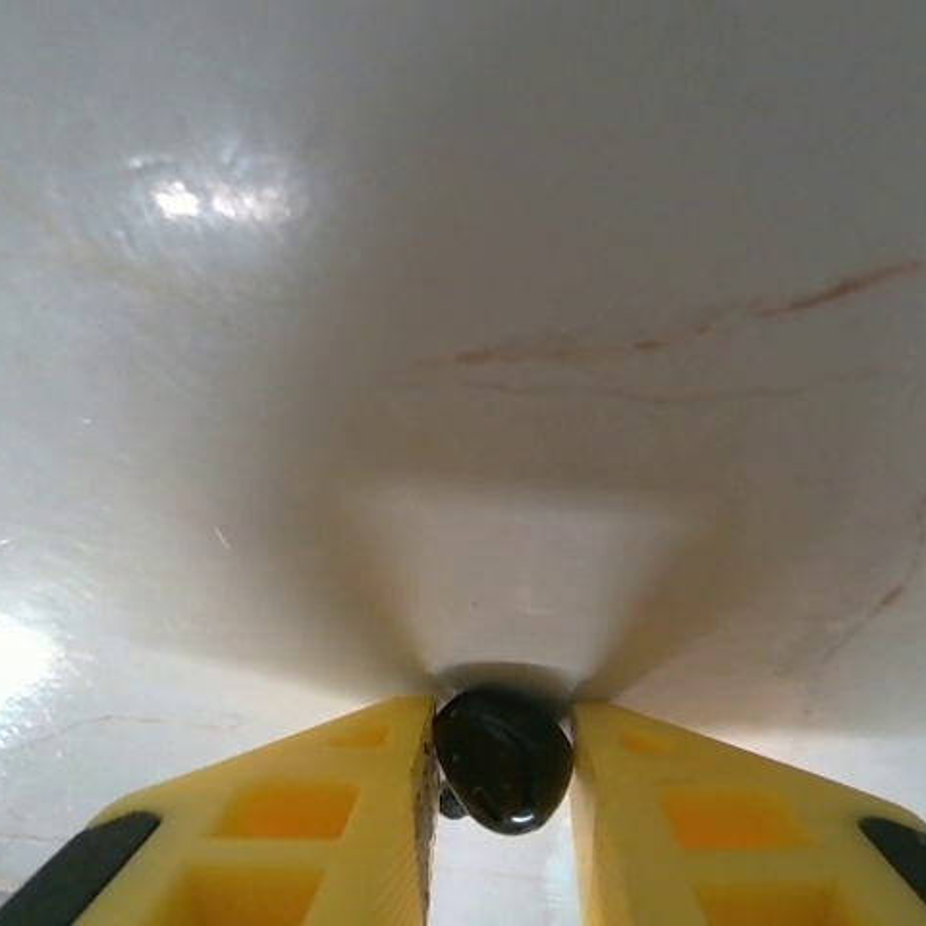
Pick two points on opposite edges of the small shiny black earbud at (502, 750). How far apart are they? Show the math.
Real size ≈ 1.7 cm
Edges: (502, 689), (502, 832)
Size in pixels = 832 - 689 = 143 px
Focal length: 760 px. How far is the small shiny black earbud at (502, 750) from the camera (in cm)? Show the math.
Distance = focal length · real size / size in pixels = 760 · 1.7 / 143 = 9.0 cm
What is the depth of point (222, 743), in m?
0.11
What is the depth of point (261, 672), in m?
0.09
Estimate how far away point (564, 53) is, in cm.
3.6
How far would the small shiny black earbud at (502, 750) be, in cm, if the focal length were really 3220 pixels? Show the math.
Distance = focal length · real size / size in pixels = 3220 · 1.7 / 143 = 38.3 cm
